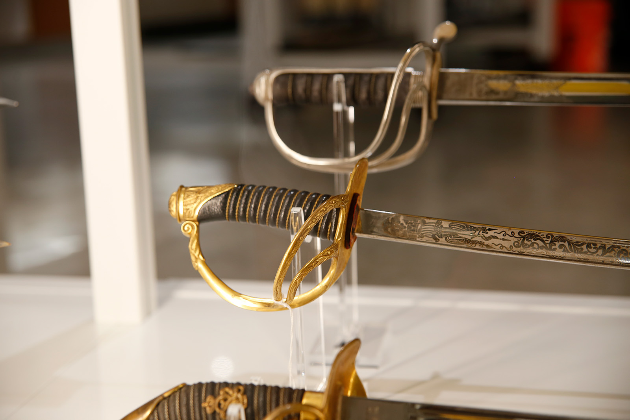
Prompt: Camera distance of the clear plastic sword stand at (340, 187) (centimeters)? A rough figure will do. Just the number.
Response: 85

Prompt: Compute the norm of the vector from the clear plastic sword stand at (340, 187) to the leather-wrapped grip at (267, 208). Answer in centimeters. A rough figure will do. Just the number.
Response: 18

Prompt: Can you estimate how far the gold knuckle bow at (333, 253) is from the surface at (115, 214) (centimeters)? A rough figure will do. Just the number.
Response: 30

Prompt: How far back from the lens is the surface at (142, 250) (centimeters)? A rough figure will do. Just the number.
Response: 88

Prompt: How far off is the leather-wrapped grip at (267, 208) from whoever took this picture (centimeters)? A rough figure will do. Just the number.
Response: 68

